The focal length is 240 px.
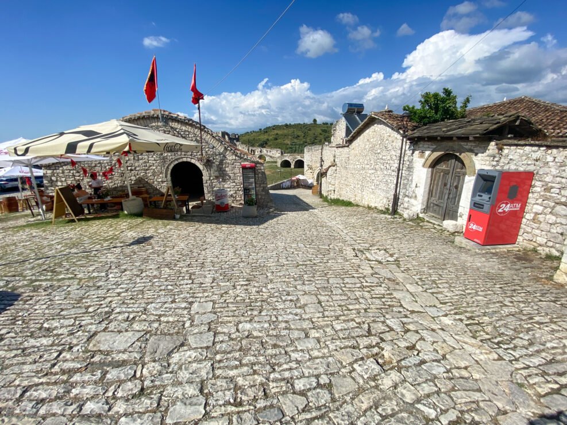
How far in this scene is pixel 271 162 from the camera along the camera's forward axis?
165 feet

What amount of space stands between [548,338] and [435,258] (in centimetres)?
257

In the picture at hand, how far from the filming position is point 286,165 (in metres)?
46.8

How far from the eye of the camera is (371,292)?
4.16 m

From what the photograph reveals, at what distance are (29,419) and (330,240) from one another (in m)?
6.17

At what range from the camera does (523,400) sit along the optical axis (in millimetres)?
2273

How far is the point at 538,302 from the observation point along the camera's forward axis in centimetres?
370

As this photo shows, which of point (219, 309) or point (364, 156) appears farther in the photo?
point (364, 156)

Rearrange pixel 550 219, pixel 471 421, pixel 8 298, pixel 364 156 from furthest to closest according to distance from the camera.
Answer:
pixel 364 156, pixel 550 219, pixel 8 298, pixel 471 421

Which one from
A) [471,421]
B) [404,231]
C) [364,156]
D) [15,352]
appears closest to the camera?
[471,421]

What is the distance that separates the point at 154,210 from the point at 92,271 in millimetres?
4565

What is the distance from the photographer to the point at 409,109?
10.1 metres

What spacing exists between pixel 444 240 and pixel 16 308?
29.2 ft

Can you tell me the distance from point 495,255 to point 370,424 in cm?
531

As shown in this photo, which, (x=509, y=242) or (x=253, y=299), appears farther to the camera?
(x=509, y=242)

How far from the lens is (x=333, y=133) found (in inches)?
1218

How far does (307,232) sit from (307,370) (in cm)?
547

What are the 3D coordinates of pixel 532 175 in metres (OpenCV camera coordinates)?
(5.67, -0.84, 5.50)

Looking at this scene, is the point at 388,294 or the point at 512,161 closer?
the point at 388,294

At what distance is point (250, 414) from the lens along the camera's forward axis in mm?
2115

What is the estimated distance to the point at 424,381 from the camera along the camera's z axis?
247cm

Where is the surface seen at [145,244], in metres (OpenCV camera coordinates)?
(-3.39, 0.79, 5.92)

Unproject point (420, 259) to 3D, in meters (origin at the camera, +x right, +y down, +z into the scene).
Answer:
(3.12, 1.06, 5.50)
